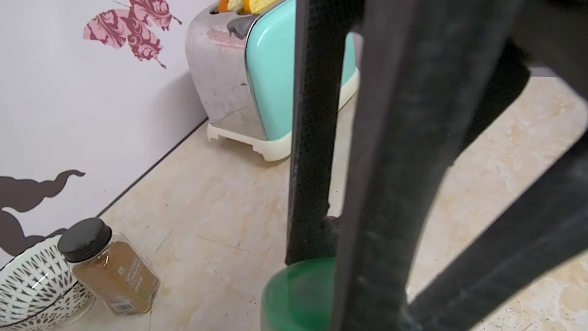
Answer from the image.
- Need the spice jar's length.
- 111 mm
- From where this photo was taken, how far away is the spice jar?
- 328 mm
